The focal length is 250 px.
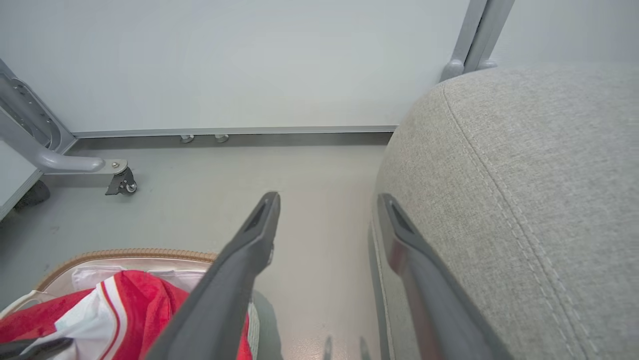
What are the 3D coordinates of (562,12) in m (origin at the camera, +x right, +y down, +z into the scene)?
(0.437, -0.299, 0.408)

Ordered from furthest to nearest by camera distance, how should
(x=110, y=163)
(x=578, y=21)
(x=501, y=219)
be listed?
(x=110, y=163) > (x=578, y=21) > (x=501, y=219)

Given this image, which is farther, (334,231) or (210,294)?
(334,231)

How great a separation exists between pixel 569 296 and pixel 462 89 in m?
0.188

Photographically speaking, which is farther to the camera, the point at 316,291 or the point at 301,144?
the point at 301,144

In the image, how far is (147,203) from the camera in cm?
56.8

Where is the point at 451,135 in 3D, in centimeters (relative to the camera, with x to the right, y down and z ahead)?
(11.2, -3.7, 20.6)

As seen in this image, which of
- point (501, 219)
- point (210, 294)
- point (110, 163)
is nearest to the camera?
point (210, 294)

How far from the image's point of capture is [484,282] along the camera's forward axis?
5.55 inches

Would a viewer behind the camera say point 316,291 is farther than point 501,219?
Yes

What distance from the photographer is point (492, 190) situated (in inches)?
6.29

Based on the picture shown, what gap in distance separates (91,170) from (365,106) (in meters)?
0.644

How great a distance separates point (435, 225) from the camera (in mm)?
186

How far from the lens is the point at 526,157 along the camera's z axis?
15.9 centimetres

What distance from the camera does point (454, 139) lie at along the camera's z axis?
0.661 feet

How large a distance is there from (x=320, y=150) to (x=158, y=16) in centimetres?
43.4

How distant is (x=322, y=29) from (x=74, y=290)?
56.3cm

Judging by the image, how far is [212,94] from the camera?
547 mm

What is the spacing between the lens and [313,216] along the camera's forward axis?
0.525 metres

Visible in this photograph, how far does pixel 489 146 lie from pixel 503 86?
0.250 ft

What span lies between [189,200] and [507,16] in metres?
0.740

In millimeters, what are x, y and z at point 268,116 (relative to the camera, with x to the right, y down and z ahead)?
(-121, -151, 588)

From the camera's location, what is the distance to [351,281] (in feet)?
1.423
